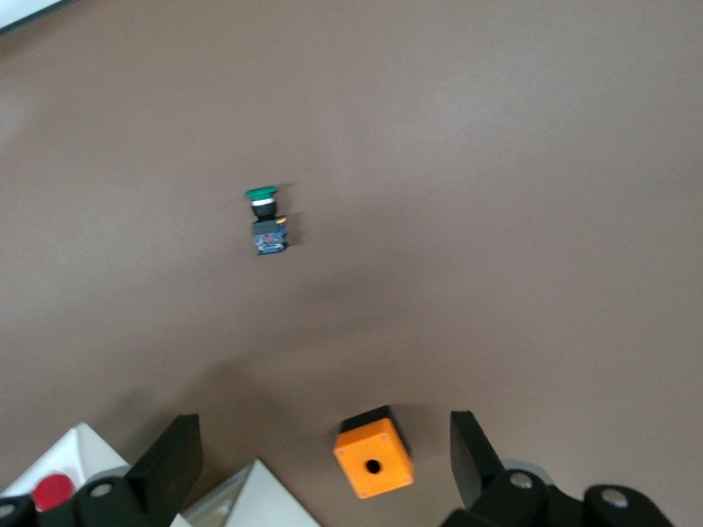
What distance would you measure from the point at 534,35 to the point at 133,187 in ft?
1.659

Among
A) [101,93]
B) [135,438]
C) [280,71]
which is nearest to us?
[280,71]

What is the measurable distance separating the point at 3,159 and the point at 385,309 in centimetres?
53.7

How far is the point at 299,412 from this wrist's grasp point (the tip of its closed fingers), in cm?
45.7

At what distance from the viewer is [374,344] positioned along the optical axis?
1.819 feet

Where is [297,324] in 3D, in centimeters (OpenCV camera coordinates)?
(-7.5, 7.8, 56.1)

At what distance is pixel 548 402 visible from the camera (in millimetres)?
545

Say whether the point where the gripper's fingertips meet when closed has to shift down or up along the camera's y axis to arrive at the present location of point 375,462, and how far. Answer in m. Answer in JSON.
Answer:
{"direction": "down", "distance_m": 0.192}

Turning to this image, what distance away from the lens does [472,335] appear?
0.536 meters

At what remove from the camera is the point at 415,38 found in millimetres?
463

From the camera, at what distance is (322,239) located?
53.0 centimetres

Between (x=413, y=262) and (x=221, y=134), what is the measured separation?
28.1 cm

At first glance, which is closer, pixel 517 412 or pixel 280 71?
pixel 280 71

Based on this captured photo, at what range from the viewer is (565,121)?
0.464m

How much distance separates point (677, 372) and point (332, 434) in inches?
17.55

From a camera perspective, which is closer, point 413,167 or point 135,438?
point 413,167

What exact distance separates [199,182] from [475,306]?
0.377 meters

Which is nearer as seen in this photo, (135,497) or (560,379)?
(135,497)

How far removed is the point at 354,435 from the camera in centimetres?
54.0

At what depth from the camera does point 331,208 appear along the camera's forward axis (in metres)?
0.519

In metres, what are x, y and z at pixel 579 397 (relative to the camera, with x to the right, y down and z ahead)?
(0.288, 0.170, 0.538)

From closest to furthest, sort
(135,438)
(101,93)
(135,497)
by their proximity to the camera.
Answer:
(135,497) → (101,93) → (135,438)

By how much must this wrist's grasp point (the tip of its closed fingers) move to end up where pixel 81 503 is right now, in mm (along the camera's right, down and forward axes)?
(-53, -4, -65)

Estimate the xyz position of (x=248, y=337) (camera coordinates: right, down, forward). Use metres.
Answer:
(-0.142, 0.098, 0.574)

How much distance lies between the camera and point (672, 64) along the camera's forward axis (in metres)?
0.439

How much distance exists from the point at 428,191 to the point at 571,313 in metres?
0.229

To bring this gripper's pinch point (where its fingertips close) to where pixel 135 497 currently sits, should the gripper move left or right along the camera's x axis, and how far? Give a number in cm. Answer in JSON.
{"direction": "left", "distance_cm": 4.3}
